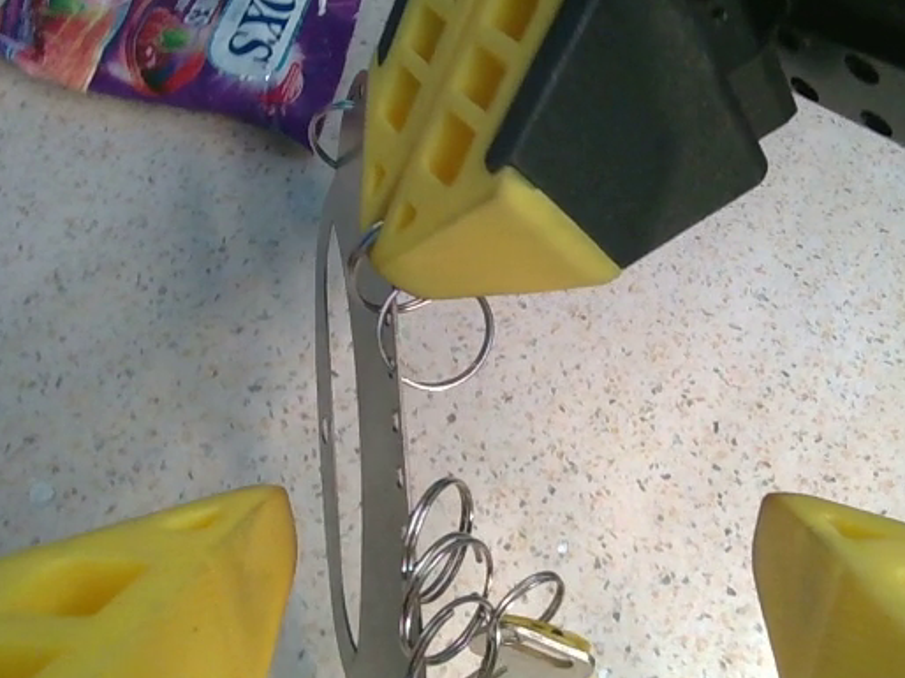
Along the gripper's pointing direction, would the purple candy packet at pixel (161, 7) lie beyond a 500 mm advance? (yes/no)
No.
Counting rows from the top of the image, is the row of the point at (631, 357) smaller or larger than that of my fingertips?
Smaller.
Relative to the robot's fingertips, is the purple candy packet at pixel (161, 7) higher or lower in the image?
Higher.
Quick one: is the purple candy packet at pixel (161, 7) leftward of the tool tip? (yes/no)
Yes.
